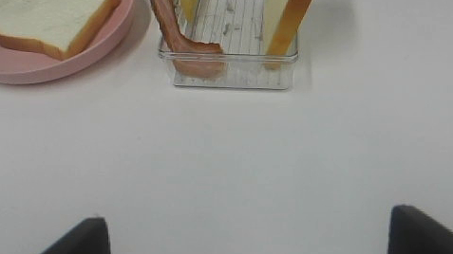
The distance from the camera to the bacon strip comes out to 455 mm.
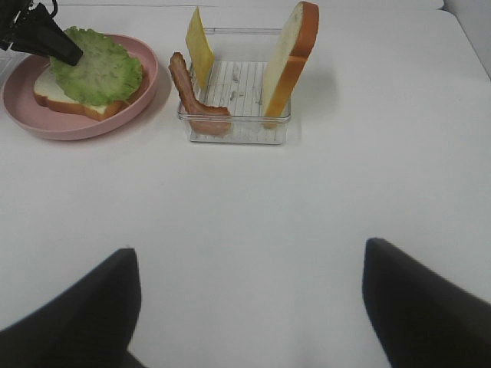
The distance from the camera to the bacon strip comes out to 455 mm.
